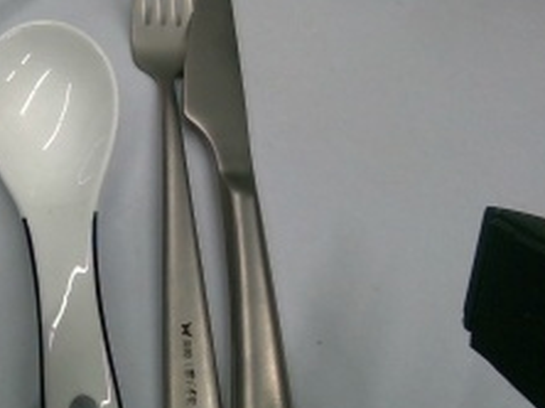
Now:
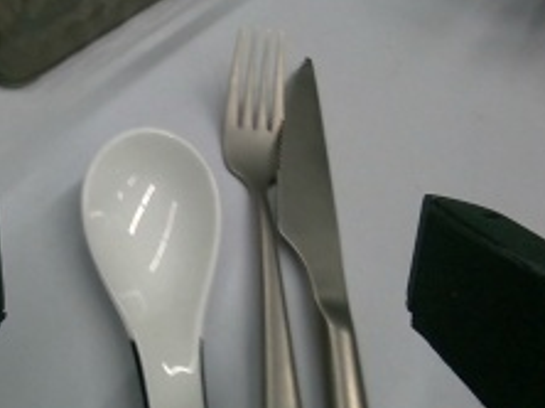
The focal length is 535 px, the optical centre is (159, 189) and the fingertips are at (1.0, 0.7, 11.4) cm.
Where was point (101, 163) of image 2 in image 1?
out of view
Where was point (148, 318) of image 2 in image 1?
[41, 196]
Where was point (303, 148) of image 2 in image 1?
[210, 36]
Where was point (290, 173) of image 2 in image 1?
[197, 59]
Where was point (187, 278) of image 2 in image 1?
[84, 156]
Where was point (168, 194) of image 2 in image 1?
[63, 77]
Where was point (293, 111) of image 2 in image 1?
[202, 6]
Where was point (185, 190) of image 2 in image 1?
[81, 72]
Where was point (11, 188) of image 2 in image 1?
out of view
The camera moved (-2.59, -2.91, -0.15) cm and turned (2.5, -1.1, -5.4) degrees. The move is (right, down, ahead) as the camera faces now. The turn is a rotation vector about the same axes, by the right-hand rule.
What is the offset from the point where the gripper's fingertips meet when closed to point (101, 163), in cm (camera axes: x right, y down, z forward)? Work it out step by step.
Same point in image 1: out of view, so can't triangulate
Depth ≈ 16.5 cm
Right of the camera = (x - centre x) × depth / focal length = (101 - 159) × 16.5 / 535 = -1.8 cm
Down from the camera = (y - centre y) × depth / focal length = (163 - 189) × 16.5 / 535 = -0.8 cm
Offset = (right, down, depth) - fingertips = (-1.8, -0.8, 16.5) - (1.0, 0.7, 11.4) = (-2.8, -1.5, 5.1) cm
Between the fingers? no
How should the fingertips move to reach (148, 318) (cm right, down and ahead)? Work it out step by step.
Same point in image 1: (41, 196)
Lens distortion: small
Without the rotation = (41, 196) rotated by (-2.5, 1.1, 5.4) degrees = (50, 209)
Disparity in y = 209 - 318 = -109 px
Pixels from centre = 209 - 189 = 20 px
Depth = (focal length × move down - pixels from centre × move ahead) / disparity = (535 × (-2.91) - 20 × (-0.15)) / (-109) = (-1556.85 - (-3)) / (-109) = -1553.85 / (-109) = 14.3 cm
Right of the camera = (x - centre x) × depth / focal length = (148 - 159) × 14.3 / 535 = -0.3 cm
Down from the camera = (y - centre y) × depth / focal length = (318 - 189) × 14.3 / 535 = 3.4 cm
Offset = (right, down, depth) - fingertips = (-0.3, 3.4, 14.3) - (1.0, 0.7, 11.4) = (-1.3, 2.7, 2.9) cm
Between the fingers? no
